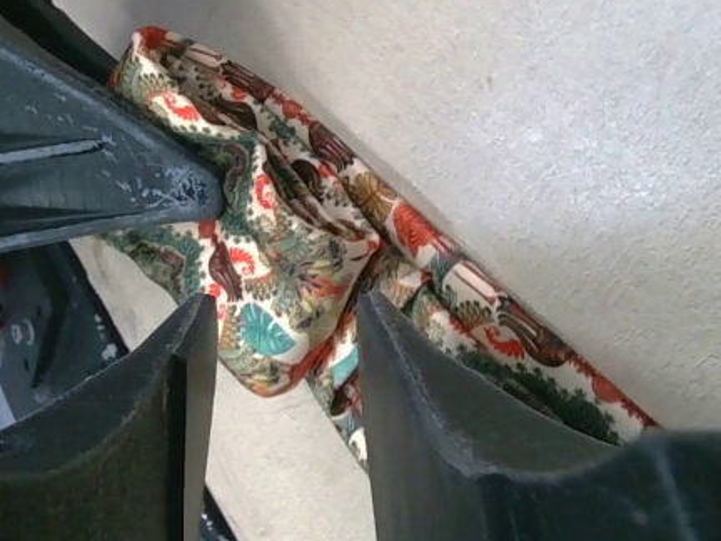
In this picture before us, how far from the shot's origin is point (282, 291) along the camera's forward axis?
0.173m

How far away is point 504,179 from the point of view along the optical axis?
0.510 feet

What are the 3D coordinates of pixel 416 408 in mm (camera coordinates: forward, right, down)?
(88, 6, 16)

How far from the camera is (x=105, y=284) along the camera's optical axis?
1.003 ft

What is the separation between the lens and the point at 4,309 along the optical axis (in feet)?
1.208

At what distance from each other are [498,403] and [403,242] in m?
0.085

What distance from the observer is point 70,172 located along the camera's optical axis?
0.589 feet

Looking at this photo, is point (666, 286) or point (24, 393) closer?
point (666, 286)

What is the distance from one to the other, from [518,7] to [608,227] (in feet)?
0.155

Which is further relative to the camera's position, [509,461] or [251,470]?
[251,470]

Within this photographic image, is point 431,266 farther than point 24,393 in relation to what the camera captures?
No

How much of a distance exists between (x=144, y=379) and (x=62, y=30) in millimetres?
150

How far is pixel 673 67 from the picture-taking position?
0.128 meters

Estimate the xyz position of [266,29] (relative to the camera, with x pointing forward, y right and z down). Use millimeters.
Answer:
(202, -27, -69)

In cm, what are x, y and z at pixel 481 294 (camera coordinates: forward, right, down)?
(16.1, 2.6, 0.5)

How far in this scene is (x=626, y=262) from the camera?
0.140 m

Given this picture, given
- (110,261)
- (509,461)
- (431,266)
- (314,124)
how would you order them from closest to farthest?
(509,461) → (431,266) → (314,124) → (110,261)

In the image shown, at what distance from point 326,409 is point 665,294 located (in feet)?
0.304

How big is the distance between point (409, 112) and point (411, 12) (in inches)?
0.89

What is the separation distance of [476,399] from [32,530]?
5.7 cm

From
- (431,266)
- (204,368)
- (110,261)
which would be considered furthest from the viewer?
(110,261)

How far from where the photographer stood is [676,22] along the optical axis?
0.126 m

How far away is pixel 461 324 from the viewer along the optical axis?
0.164m
